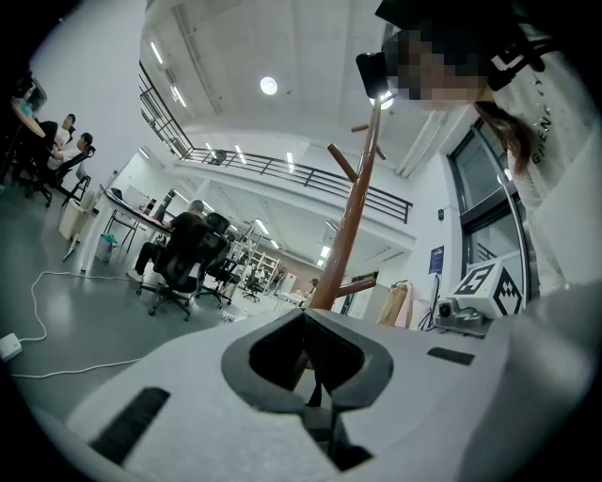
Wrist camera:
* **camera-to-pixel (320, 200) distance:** 3.07 m
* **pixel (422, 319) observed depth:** 1.17 m
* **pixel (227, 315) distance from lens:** 1.87 m
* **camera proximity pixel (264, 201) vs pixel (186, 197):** pixel (264, 201)
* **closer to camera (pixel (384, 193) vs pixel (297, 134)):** pixel (384, 193)
